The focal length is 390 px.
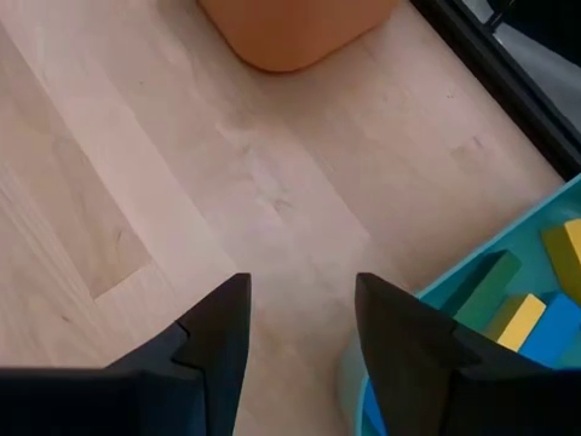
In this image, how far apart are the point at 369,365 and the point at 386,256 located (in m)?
0.205

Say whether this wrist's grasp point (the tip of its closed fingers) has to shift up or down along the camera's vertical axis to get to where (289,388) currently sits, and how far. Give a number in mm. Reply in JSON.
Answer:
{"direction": "down", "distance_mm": 96}

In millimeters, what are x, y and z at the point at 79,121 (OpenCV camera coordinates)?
(-162, -74, 290)

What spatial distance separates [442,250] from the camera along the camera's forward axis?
0.980 ft

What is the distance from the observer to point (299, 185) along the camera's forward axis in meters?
0.298

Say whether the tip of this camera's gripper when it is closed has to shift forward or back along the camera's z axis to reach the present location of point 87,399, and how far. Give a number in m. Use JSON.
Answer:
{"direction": "back", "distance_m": 0.075}

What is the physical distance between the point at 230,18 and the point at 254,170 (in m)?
0.106

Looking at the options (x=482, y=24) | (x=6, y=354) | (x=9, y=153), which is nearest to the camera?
(x=6, y=354)

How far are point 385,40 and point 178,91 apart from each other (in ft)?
0.582

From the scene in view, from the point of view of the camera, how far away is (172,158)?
0.291 meters

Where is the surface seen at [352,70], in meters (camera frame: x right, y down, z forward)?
(0.050, -0.120, 0.325)

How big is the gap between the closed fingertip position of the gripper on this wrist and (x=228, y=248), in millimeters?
178

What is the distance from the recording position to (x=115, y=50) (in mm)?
306

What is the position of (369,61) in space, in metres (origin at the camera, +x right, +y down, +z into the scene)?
(0.065, -0.129, 0.328)

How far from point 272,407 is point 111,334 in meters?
0.119

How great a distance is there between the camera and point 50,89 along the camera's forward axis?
0.962 ft

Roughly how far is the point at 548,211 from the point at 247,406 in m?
0.265

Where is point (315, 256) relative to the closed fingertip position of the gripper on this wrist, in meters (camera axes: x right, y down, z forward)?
(0.014, 0.009, 0.177)

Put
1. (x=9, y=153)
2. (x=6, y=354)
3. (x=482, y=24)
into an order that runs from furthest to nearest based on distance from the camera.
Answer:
1. (x=482, y=24)
2. (x=9, y=153)
3. (x=6, y=354)

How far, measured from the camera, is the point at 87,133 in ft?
0.946

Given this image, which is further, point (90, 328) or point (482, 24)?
point (482, 24)

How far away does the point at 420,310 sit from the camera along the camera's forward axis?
81mm

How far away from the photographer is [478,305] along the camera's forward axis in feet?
0.865

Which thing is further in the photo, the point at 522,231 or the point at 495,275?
the point at 522,231

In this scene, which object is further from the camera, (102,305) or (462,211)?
(462,211)

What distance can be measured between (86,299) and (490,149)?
0.326 meters

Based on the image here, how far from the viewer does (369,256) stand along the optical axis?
0.291 meters
